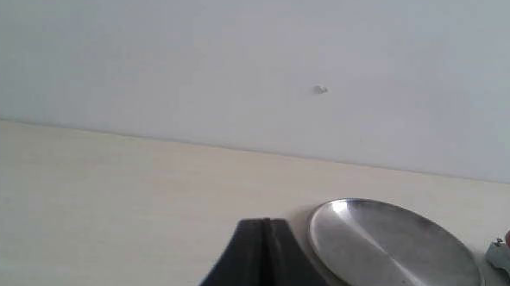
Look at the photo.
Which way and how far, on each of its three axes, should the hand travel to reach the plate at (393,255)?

Right: 6.0 in, down: 9.2 in, forward: 12.6 in.

